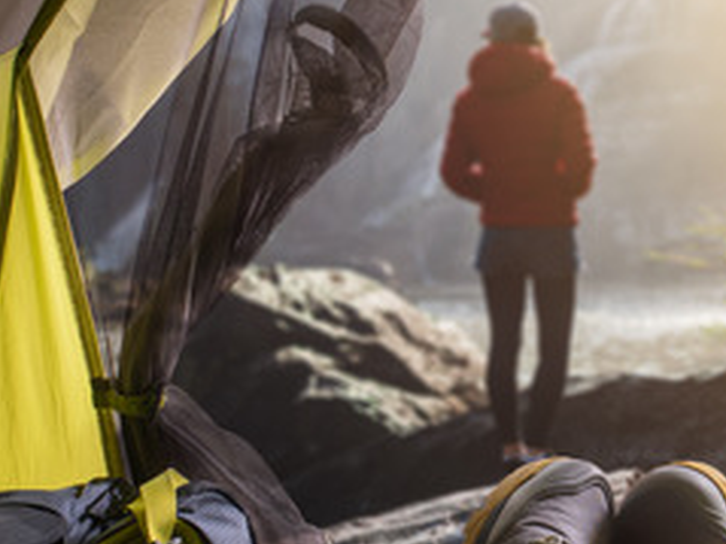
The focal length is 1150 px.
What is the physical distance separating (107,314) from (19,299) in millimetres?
124

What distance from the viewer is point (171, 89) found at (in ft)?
5.69

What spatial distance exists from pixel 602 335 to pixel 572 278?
5906mm

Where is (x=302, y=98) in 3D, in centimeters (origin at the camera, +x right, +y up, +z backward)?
(-8, 25, -173)

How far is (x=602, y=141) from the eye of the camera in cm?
2565

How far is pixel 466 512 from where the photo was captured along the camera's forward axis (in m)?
2.70

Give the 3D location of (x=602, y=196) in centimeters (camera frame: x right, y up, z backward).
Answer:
(531, 168, -2505)

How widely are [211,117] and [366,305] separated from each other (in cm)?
352

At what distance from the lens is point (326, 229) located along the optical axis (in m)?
27.8

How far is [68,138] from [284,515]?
0.68m

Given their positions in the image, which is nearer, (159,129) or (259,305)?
(159,129)

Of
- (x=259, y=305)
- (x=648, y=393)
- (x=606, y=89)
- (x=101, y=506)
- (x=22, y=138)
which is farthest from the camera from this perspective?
(x=606, y=89)

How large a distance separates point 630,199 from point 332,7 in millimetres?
24078

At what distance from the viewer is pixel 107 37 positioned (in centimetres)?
171

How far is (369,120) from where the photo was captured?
1770 millimetres

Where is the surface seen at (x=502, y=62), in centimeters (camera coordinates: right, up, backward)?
(43, 63, -353)

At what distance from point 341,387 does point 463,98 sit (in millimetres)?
1363

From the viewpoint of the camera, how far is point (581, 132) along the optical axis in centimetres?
352

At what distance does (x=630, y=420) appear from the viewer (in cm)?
371

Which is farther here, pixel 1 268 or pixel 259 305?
pixel 259 305

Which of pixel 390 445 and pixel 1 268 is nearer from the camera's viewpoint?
pixel 1 268

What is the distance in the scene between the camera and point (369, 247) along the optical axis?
25573mm

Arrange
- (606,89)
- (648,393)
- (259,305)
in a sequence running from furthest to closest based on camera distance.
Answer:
(606,89), (259,305), (648,393)
